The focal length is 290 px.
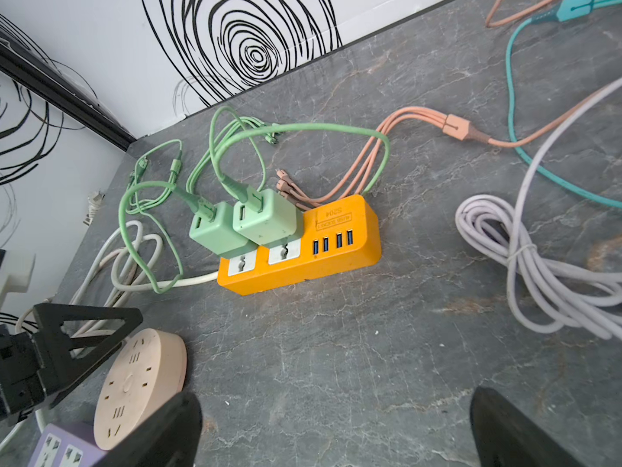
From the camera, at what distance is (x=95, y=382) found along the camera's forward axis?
38.7cm

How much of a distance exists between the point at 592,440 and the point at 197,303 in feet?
1.117

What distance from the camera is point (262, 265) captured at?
265mm

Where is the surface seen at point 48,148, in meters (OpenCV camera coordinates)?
(-0.530, -0.162, 0.639)

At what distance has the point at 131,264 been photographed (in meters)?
0.442

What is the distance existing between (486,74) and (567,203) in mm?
138

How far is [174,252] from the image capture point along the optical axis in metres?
0.387

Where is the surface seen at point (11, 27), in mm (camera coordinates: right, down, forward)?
(-537, -349, 575)

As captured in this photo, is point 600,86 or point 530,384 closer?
point 530,384

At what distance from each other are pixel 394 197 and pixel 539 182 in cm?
10.6

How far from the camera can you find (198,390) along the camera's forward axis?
287 mm

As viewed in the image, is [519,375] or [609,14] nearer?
[519,375]

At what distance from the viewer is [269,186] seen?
35.9 cm

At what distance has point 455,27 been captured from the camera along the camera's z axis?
29.7 cm

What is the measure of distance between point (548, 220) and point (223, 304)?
0.296 m

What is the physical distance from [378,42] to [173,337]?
399 millimetres

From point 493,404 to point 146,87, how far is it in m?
0.729

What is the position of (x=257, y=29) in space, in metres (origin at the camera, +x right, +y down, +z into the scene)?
(-0.080, -0.293, 0.457)

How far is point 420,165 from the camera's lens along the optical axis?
25.3cm

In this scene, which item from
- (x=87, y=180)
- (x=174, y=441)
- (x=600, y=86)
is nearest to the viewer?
(x=174, y=441)

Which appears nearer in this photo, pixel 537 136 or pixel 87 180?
pixel 537 136

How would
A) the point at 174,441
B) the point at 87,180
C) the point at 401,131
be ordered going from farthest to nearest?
the point at 87,180 > the point at 401,131 > the point at 174,441

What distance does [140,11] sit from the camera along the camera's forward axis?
0.485m
